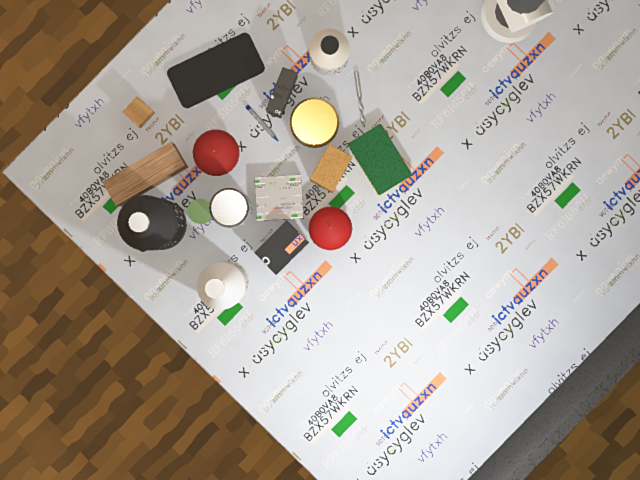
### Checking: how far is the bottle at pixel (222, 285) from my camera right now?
Its depth is about 2.15 meters.

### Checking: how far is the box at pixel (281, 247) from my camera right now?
Its depth is about 2.40 meters.

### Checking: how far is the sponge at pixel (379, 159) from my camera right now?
Its depth is about 2.43 meters.

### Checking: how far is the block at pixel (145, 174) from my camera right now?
Its depth is about 2.39 meters.

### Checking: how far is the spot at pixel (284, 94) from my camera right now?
Its depth is about 2.39 meters.

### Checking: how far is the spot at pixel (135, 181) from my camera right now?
Its depth is about 2.39 meters.

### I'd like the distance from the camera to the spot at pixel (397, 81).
The camera is 2.46 meters from the spot at pixel (397, 81).

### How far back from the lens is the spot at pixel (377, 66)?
Its depth is about 2.46 meters.

